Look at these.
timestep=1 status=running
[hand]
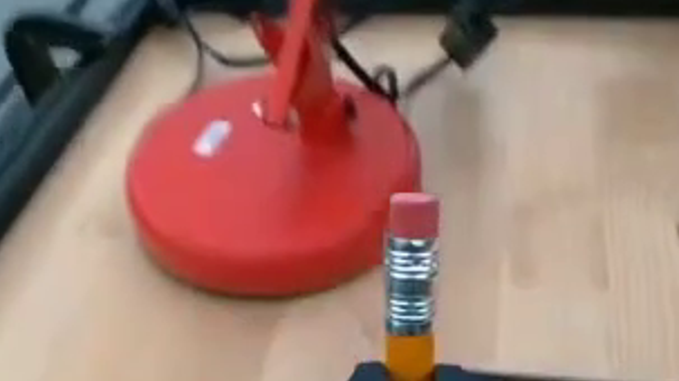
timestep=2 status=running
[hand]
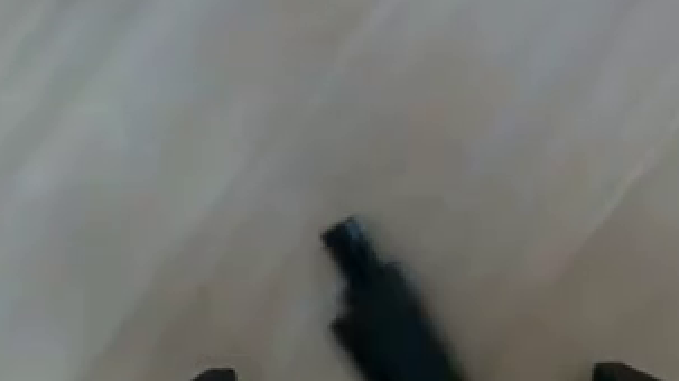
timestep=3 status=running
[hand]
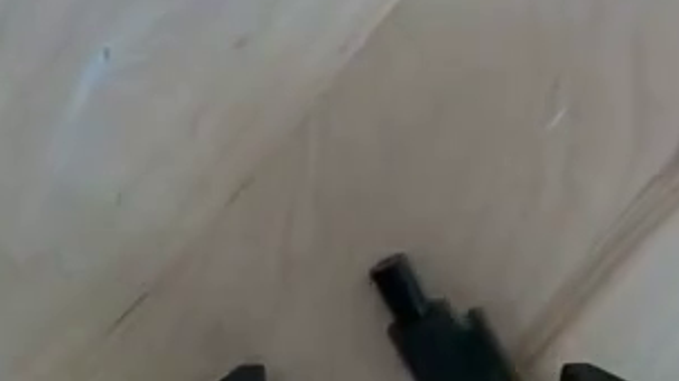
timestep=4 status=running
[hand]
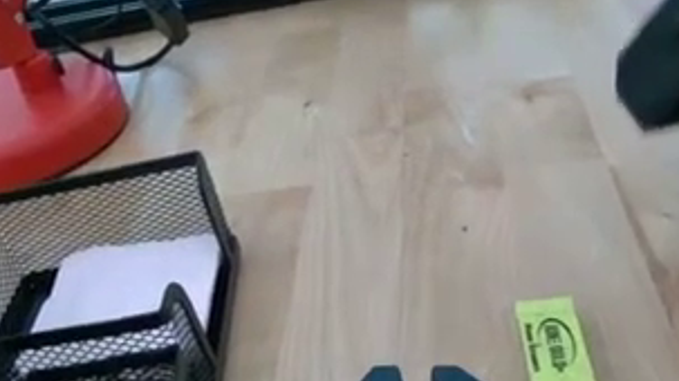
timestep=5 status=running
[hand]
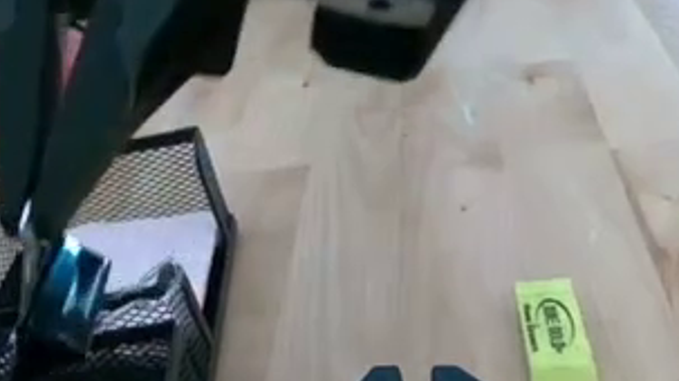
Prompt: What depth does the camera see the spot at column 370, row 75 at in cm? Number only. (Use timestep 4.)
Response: 47.5

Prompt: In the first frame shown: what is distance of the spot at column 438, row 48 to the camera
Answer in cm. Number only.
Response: 48.0

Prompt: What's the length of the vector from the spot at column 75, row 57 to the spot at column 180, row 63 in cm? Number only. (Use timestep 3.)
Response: 1.2

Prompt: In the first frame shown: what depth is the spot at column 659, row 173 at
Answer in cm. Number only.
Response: 36.9

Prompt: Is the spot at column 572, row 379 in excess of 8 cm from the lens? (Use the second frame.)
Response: yes

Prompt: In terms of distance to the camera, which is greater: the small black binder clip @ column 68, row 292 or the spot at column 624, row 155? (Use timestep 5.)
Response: spot at column 624, row 155

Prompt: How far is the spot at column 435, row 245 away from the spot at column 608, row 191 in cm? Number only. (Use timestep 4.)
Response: 8.0

